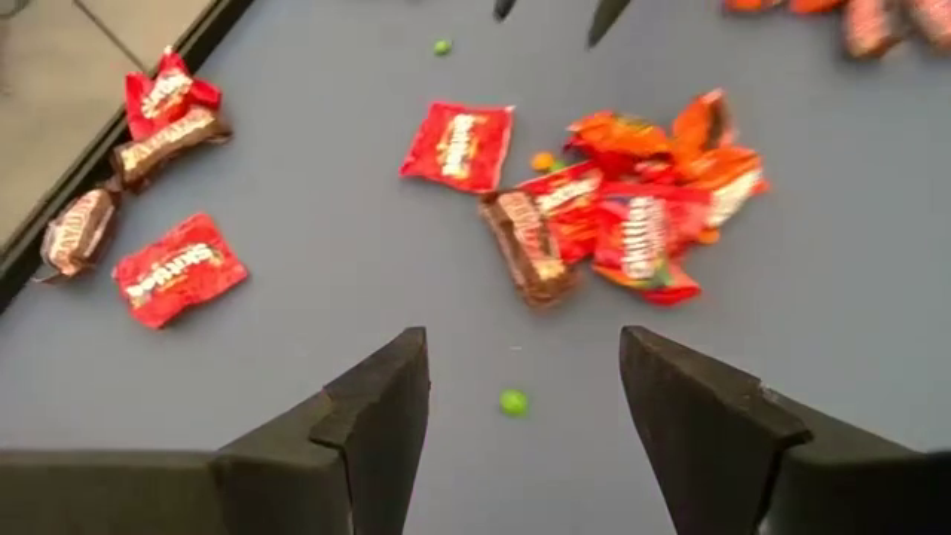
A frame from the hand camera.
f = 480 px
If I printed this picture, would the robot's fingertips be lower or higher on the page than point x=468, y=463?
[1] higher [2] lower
[1]

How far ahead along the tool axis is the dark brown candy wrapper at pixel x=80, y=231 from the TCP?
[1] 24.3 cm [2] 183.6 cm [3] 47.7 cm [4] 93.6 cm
[1]

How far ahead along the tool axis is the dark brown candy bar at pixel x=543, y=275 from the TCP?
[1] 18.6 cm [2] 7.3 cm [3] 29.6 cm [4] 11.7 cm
[1]

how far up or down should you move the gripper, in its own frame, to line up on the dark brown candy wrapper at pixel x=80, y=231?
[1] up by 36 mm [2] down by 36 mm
[2]

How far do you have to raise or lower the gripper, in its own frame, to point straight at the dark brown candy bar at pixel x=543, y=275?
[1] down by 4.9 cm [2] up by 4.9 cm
[1]

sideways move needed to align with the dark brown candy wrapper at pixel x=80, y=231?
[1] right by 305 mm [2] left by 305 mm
[2]

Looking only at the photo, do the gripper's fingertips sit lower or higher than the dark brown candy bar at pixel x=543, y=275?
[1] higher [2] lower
[2]

